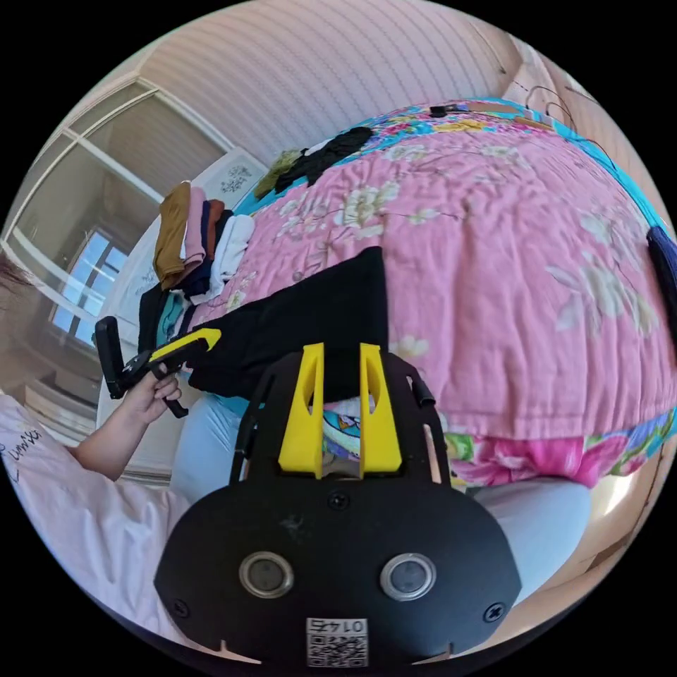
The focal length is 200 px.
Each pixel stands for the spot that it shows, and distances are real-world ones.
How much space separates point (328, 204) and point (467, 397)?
0.498m

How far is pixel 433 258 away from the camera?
0.203 meters

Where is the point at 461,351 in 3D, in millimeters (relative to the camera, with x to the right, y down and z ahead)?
(109, 5, 159)

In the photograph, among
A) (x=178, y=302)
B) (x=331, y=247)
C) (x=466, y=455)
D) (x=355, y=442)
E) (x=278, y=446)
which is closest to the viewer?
(x=278, y=446)

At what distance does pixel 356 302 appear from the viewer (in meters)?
0.233

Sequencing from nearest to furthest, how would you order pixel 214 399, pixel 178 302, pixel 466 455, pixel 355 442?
pixel 466 455 < pixel 355 442 < pixel 214 399 < pixel 178 302

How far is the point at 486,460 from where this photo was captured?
13.5 centimetres

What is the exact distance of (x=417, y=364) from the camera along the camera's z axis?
177mm

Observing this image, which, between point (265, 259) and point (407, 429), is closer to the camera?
point (407, 429)

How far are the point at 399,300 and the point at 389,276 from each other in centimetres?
3.9

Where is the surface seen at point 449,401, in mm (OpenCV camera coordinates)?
(96, 48, 155)

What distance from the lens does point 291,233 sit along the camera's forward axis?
0.448 m

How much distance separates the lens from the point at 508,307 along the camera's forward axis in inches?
5.53

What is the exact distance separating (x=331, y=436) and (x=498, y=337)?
20.4 centimetres

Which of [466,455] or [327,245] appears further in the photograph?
[327,245]

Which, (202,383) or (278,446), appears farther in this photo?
(202,383)

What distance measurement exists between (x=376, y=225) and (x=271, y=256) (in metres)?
0.287

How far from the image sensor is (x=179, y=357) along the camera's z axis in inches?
9.95

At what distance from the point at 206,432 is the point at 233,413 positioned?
3.17 inches

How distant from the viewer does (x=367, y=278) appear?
0.236 metres

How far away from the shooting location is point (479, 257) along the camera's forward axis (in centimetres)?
17.0

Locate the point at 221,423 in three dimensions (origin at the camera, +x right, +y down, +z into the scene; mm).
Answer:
(-267, 173, 381)

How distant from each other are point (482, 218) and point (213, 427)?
1.974 feet
